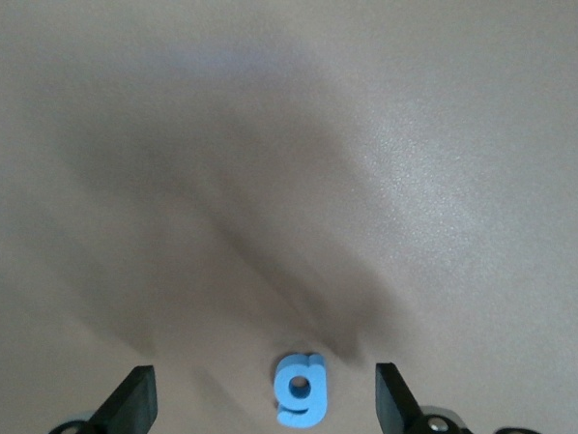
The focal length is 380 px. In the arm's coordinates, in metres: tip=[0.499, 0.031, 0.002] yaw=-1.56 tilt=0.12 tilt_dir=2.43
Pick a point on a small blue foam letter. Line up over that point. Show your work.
Small blue foam letter: at (303, 403)
Spot straight below the gripper: (268, 359)
Error right in the image ~ 0.016 m
Error up in the image ~ -0.017 m
Image right, in the arm's axes = (cos(yaw), sin(yaw)) = (cos(-1.56), sin(-1.56)) = (0.011, -1.000)
Image up, in the arm's axes = (-sin(yaw), cos(yaw)) = (1.000, 0.011)
Move = error right * image right + error up * image up = 0.016 * (0.011, -1.000) + (-0.017) * (1.000, 0.011) = (-0.017, -0.016) m
Goal = tip + move = (0.499, 0.031) + (-0.017, -0.016) = (0.482, 0.015) m
Length of the move = sqrt((-0.017)**2 + (-0.016)**2) = 0.023 m
Lined up already (within 0.02 m)? 0.023 >= 0.02, so no
